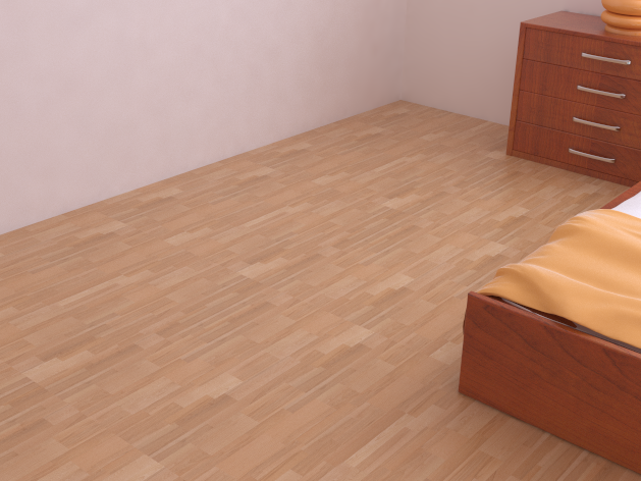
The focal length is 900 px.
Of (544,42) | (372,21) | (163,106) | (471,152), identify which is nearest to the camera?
(163,106)

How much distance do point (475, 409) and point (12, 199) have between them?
5.99 feet

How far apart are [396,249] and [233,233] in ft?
1.95

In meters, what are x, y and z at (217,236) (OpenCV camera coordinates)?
(-0.37, -0.01, 3.27)

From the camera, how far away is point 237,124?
4024mm

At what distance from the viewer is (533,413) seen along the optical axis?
7.50 feet

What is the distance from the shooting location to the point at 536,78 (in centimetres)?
398

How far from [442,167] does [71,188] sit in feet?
5.26

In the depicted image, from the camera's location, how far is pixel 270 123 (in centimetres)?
420

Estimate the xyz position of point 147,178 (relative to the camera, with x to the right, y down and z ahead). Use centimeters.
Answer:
(-71, -25, 370)

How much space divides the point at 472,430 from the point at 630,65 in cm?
205

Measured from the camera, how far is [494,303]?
226 centimetres

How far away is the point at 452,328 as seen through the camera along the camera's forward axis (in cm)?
273

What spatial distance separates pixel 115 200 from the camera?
11.7 ft

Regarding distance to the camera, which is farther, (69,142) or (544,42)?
(544,42)

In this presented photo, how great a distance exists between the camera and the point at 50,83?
320 cm

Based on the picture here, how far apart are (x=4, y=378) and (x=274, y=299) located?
84 cm

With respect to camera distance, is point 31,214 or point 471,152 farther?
point 471,152

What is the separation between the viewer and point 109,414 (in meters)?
2.30

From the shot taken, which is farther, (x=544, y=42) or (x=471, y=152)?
(x=471, y=152)

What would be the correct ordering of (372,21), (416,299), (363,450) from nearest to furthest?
(363,450), (416,299), (372,21)

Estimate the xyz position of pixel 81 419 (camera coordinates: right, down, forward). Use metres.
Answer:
(-0.59, 0.44, 2.28)

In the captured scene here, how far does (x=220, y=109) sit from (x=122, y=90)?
0.56 m
